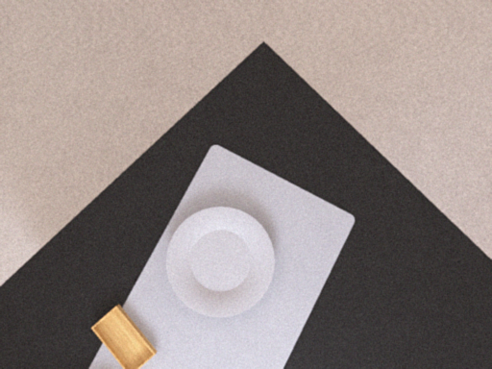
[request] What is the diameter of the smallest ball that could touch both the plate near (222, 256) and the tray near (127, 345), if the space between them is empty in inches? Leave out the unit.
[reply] 3.3
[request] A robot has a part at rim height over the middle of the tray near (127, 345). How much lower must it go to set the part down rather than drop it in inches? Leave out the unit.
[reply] 0.4
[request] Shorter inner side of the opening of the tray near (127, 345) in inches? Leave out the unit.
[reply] 1.8
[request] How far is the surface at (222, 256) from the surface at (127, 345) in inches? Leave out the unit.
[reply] 8.2
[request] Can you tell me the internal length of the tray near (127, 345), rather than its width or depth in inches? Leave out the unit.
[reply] 3.7
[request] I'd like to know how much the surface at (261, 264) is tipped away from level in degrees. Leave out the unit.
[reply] 13
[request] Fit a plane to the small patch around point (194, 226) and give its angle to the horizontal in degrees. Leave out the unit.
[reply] 12
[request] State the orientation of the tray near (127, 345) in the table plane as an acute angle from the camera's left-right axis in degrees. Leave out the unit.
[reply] 49
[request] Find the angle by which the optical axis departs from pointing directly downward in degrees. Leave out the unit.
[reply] 7
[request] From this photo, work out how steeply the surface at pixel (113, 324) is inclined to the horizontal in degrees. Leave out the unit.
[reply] 0
